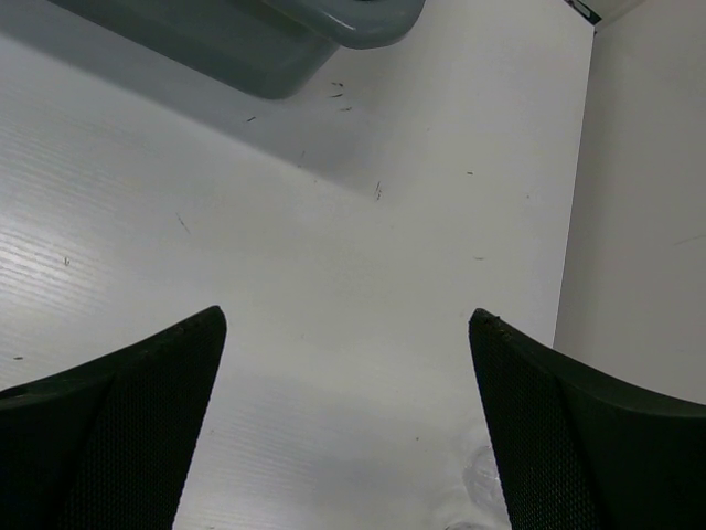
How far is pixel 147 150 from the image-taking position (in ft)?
0.954

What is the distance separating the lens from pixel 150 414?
0.098 m

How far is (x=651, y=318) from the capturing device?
0.395 meters

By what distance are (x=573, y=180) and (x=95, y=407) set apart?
52.0 centimetres

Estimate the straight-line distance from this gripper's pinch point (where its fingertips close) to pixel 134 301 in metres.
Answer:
0.187

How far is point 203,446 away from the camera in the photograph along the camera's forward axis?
0.914 ft

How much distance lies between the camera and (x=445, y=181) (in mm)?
405

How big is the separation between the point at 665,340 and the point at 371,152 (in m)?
0.306

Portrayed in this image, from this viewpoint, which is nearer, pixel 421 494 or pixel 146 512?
pixel 146 512

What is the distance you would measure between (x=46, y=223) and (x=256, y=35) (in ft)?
0.557

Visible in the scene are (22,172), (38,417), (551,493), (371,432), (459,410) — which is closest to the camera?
(38,417)

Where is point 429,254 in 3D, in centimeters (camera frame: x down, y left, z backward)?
(-0.6, -5.9, -38.3)

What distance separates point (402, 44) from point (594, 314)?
0.331m

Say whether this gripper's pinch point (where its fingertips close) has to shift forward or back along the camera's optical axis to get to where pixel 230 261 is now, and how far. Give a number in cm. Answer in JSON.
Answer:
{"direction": "forward", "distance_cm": 15.5}

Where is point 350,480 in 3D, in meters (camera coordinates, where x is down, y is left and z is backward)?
(0.162, 0.009, -0.319)

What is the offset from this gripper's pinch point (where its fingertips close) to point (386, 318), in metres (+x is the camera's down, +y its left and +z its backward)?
(0.027, -0.025, -0.205)

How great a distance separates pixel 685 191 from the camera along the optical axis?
41.1 centimetres

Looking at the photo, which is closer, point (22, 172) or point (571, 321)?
point (22, 172)

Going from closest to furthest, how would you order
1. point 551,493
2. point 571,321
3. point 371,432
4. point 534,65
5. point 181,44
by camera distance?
point 551,493, point 181,44, point 371,432, point 571,321, point 534,65

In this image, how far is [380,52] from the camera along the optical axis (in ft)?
1.294

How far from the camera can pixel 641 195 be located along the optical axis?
451 millimetres

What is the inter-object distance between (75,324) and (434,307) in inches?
10.37

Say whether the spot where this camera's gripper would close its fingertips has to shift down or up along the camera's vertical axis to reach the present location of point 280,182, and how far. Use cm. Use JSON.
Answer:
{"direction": "up", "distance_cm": 7.9}

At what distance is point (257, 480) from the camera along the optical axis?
29.0 centimetres

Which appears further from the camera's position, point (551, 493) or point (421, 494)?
point (421, 494)

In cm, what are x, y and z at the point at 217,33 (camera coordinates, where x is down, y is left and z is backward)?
(-14.1, 9.0, -26.5)

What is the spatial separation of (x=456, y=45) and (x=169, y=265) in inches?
13.88
